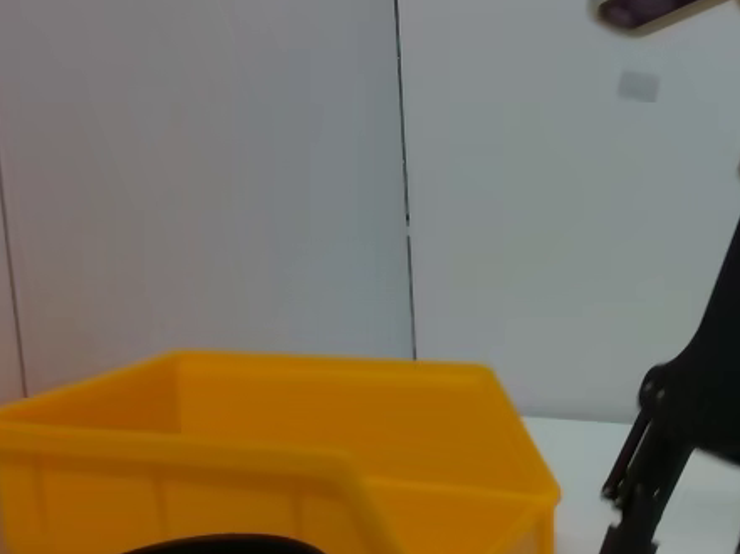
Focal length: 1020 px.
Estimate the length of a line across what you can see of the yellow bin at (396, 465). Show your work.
Real size: about 23.7 cm
Edge pixels: (3, 510), (553, 535)
Size in pixels = sqrt((553 - 3)^2 + (535 - 510)^2) = 551 px
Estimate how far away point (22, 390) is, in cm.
49.5
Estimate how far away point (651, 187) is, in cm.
78.7
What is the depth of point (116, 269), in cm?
55.0
